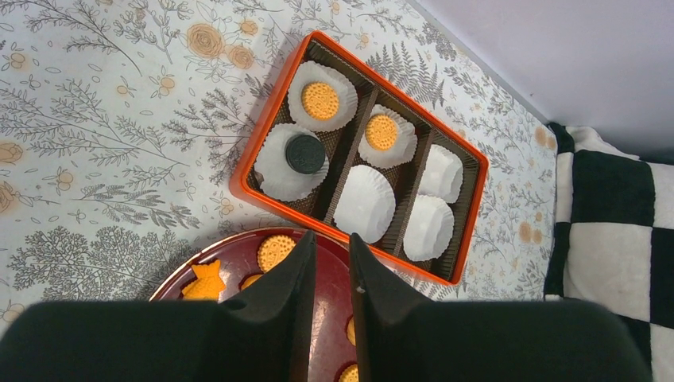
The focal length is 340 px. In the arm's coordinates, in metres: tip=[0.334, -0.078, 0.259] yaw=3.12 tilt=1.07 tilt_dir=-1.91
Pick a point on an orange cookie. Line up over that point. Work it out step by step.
Orange cookie: pixel (276, 246)
Spot straight below the gripper: (220, 233)
Gap right in the picture ~ 0.058 m
Gap up in the picture ~ -0.014 m
Picture right, in the arm's axes = (cos(yaw), sin(yaw)) = (cos(3.12), sin(3.12)) = (-1.000, 0.022)
Picture up, in the arm's axes = (-sin(yaw), cos(yaw)) = (-0.022, -1.000)
Move = gap right * picture right + gap up * picture up = 0.058 * (-1.000, 0.022) + (-0.014) * (-0.022, -1.000) = (-0.058, 0.015) m
New position = tip + move = (0.334, -0.078) + (-0.058, 0.015) = (0.276, -0.063) m
Distance to move = sqrt((-0.058)**2 + 0.015**2) = 0.060 m
Lined up before moving (within 0.02 m)? 0.060 >= 0.02, so no
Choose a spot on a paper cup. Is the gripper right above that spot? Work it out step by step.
Paper cup: pixel (366, 204)
Spot straight below the gripper: (220, 233)
Gap right in the picture ~ 0.180 m
Gap up in the picture ~ 0.039 m
Picture right, in the arm's axes = (cos(yaw), sin(yaw)) = (cos(3.12), sin(3.12)) = (-1.000, 0.022)
Picture up, in the arm's axes = (-sin(yaw), cos(yaw)) = (-0.022, -1.000)
Move = gap right * picture right + gap up * picture up = 0.180 * (-1.000, 0.022) + 0.039 * (-0.022, -1.000) = (-0.181, -0.035) m
New position = tip + move = (0.334, -0.078) + (-0.181, -0.035) = (0.153, -0.113) m
Distance to move = sqrt((-0.181)**2 + (-0.035)**2) = 0.184 m
Lined up (within 0.02 m)? 0.184 >= 0.02, so no
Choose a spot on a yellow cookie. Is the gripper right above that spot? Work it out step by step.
Yellow cookie: pixel (319, 95)
Spot straight below the gripper: (220, 233)
Gap right in the picture ~ 0.106 m
Gap up in the picture ~ 0.170 m
Picture right, in the arm's axes = (cos(yaw), sin(yaw)) = (cos(3.12), sin(3.12)) = (-1.000, 0.022)
Picture up, in the arm's axes = (-sin(yaw), cos(yaw)) = (-0.022, -1.000)
Move = gap right * picture right + gap up * picture up = 0.106 * (-1.000, 0.022) + 0.170 * (-0.022, -1.000) = (-0.110, -0.168) m
New position = tip + move = (0.334, -0.078) + (-0.110, -0.168) = (0.224, -0.246) m
Distance to move = sqrt((-0.110)**2 + (-0.168)**2) = 0.201 m
Lined up (within 0.02 m)? 0.201 >= 0.02, so no
